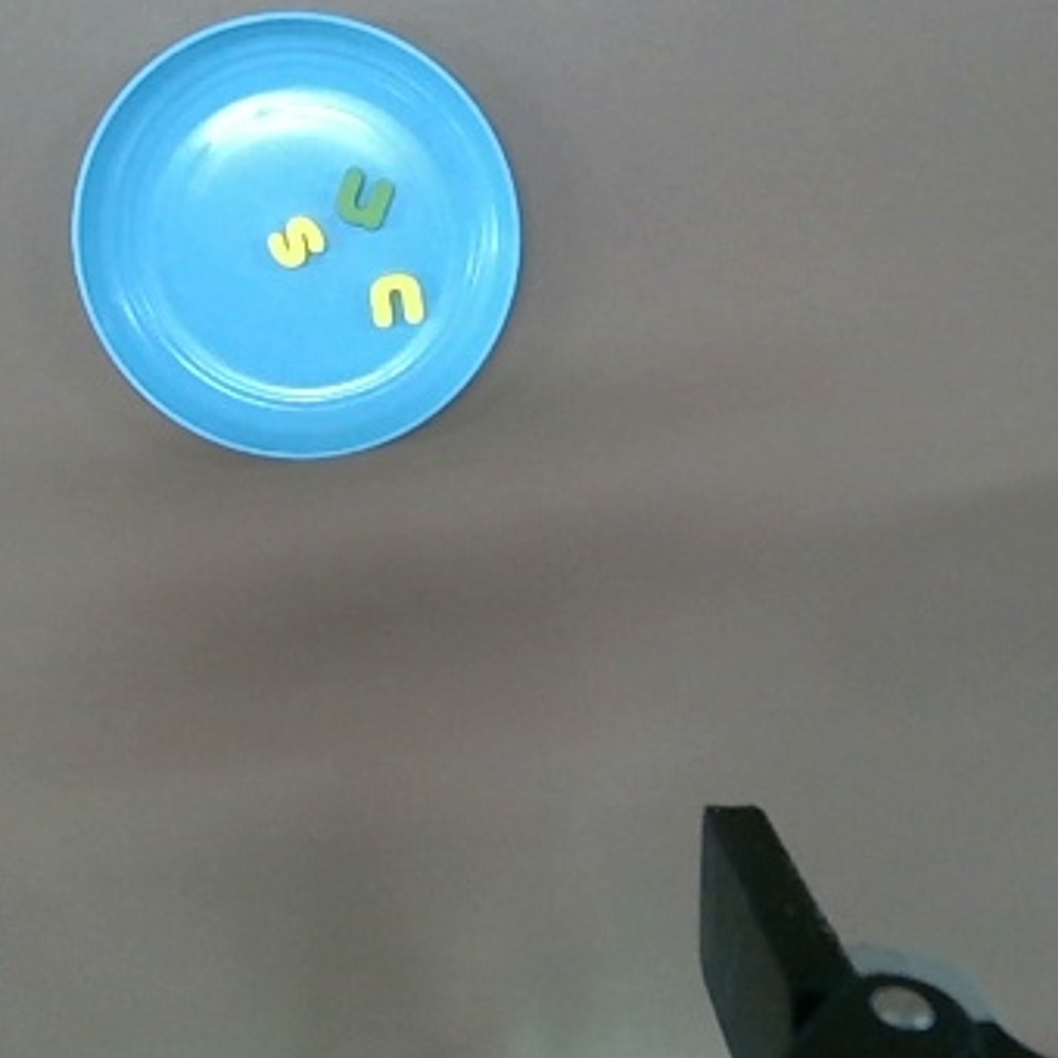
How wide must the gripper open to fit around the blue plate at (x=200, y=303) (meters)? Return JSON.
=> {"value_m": 0.197}
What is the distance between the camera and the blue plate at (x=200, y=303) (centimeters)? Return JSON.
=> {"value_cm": 55.3}
